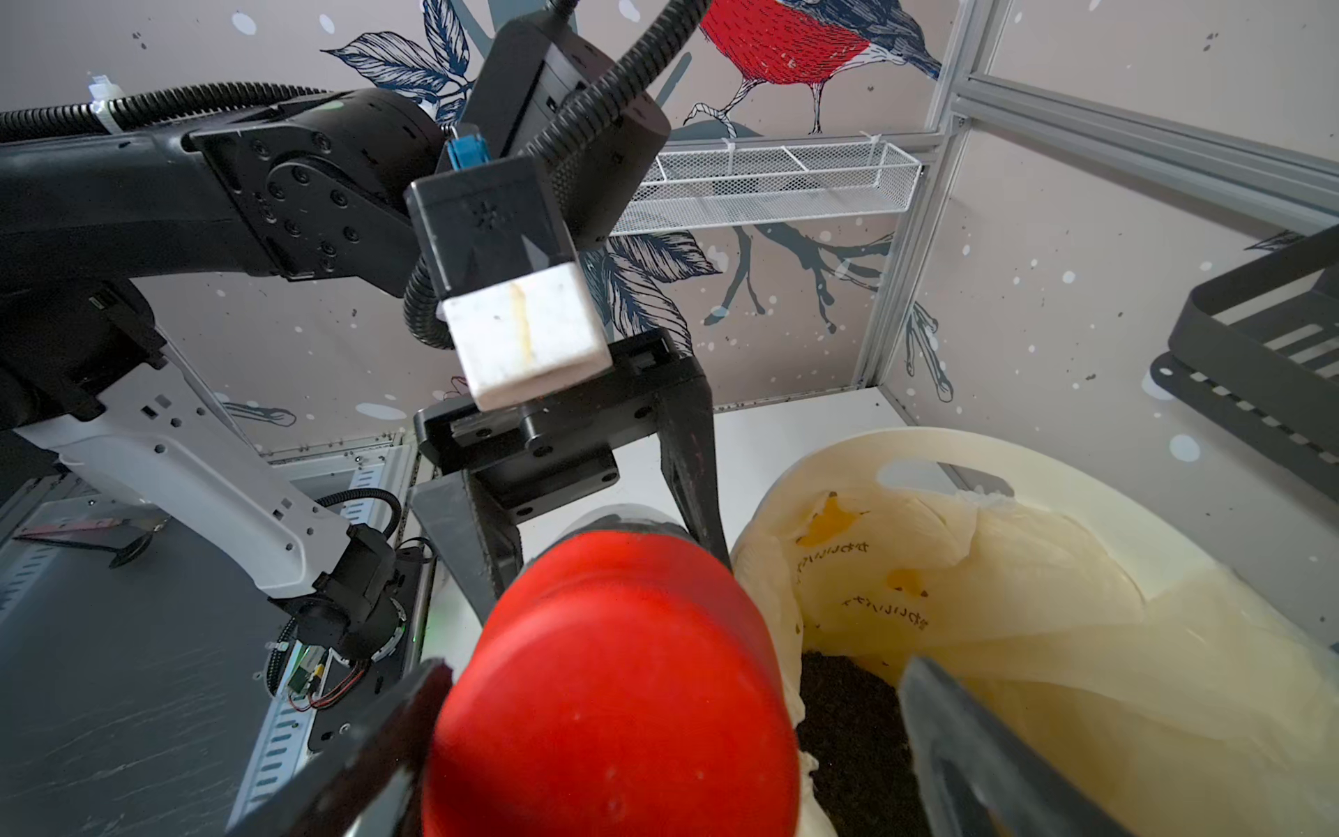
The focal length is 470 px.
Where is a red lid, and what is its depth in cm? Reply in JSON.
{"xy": [616, 725], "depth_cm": 7.2}
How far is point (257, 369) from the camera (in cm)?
63.8
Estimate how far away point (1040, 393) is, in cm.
57.0
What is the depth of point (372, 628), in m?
0.48
